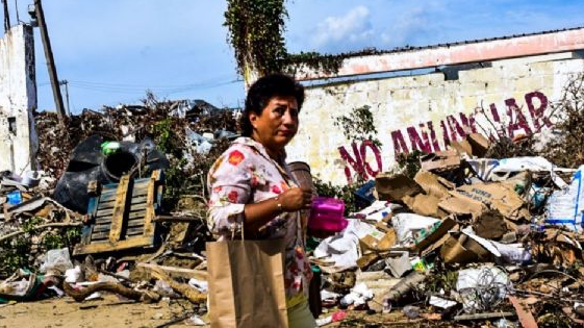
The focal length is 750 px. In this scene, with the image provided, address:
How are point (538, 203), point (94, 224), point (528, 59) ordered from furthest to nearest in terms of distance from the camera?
point (528, 59), point (94, 224), point (538, 203)

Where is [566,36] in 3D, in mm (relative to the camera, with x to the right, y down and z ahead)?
(4947, -2283, 13585)

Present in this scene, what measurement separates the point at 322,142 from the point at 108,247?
15.4ft

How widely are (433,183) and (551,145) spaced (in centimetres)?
239

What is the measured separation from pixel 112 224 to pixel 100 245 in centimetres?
37

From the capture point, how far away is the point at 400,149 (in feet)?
42.2

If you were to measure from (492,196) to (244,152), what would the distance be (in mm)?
5565

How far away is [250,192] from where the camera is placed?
3.01m

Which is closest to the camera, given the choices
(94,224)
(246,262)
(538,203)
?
(246,262)

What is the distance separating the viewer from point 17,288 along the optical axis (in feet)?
29.8

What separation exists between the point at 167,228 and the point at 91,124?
5626mm

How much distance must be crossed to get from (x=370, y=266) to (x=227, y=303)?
16.9 feet

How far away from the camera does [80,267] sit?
9.71 meters

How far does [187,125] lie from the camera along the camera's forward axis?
46.5 feet

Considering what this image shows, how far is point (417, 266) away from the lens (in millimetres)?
7372

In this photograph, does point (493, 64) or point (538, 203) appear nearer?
point (538, 203)

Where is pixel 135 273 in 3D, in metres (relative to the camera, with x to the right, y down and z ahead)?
(-1.90, 1.33, 9.13)

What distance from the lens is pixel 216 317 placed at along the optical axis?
286cm

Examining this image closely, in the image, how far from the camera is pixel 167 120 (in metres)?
14.2

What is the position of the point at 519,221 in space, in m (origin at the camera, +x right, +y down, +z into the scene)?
(2.35, 0.59, 7.72)

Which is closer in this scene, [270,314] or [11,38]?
[270,314]

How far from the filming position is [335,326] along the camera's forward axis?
21.9ft

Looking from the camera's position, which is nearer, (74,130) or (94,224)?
(94,224)
